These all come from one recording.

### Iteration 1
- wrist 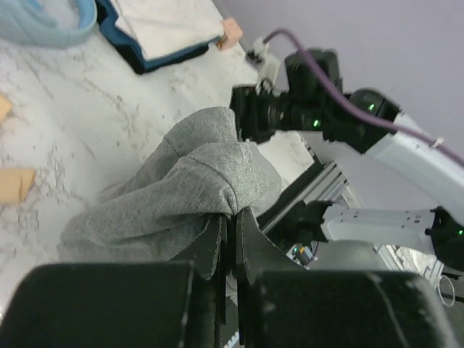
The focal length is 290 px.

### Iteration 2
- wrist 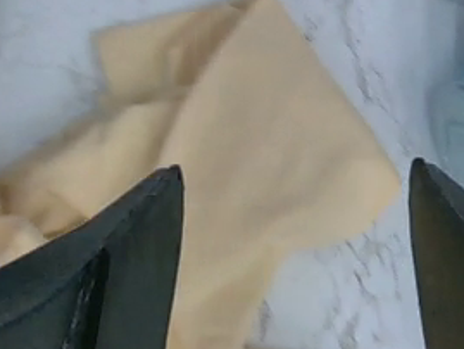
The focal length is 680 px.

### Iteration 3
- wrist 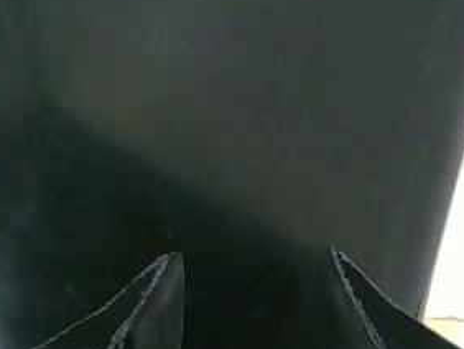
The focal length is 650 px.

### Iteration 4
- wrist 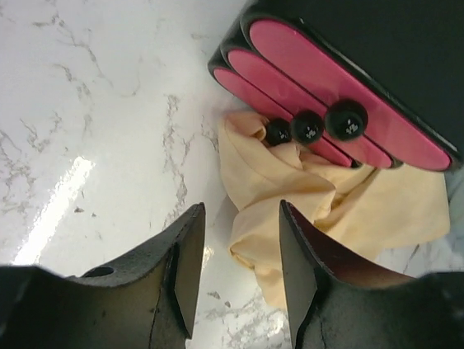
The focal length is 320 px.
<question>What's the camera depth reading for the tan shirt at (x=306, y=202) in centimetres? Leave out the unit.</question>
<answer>30.2</answer>
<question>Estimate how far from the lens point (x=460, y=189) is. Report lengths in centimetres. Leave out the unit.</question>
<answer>40.7</answer>
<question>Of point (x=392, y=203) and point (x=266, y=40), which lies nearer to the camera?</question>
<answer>point (x=266, y=40)</answer>
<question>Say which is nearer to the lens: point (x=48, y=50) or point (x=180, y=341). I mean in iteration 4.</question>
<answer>point (x=180, y=341)</answer>
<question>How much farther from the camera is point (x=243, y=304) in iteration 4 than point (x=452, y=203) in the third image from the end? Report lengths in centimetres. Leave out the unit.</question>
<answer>26.5</answer>
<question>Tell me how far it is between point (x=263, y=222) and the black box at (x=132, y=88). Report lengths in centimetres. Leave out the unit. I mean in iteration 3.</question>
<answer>4.7</answer>
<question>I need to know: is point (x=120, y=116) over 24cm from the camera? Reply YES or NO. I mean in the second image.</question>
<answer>YES</answer>
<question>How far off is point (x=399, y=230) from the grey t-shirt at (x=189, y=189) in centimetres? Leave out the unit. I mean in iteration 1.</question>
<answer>46.3</answer>
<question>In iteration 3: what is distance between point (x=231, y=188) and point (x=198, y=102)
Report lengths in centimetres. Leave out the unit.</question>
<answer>2.3</answer>
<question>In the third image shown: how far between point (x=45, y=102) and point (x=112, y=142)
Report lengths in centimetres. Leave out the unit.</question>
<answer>1.8</answer>
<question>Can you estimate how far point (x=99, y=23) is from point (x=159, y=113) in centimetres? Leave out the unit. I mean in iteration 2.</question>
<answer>9.2</answer>
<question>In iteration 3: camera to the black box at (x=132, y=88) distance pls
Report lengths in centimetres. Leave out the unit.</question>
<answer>16.1</answer>
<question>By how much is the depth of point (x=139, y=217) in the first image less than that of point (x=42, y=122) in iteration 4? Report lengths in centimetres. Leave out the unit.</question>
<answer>16.3</answer>
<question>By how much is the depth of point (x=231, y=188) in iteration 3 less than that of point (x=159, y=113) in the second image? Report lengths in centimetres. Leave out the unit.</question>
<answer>25.9</answer>
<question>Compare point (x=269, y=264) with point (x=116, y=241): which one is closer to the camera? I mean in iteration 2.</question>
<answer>point (x=116, y=241)</answer>
